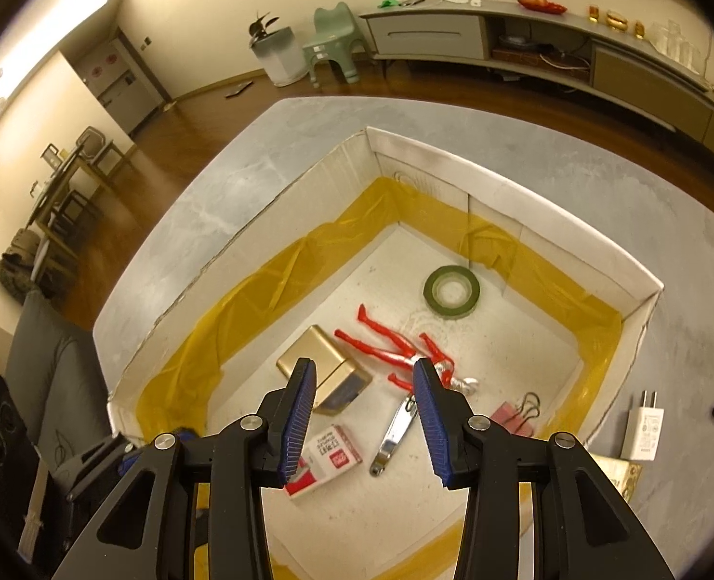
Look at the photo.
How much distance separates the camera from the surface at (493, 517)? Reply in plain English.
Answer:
The depth of the surface at (493, 517) is 4.4 centimetres.
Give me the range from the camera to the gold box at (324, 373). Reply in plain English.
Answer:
The distance between the lens and the gold box at (324, 373) is 20.4 centimetres.
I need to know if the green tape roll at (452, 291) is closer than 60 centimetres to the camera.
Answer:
yes
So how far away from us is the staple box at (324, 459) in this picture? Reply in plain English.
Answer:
The z-distance from the camera to the staple box at (324, 459) is 20.3 centimetres.
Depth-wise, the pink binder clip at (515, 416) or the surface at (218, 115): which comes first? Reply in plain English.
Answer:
From the camera's viewpoint, the closer of the pink binder clip at (515, 416) and the surface at (218, 115) is the pink binder clip at (515, 416).
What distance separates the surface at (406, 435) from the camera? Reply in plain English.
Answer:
The estimated depth of the surface at (406, 435) from the camera is 20.9 centimetres.
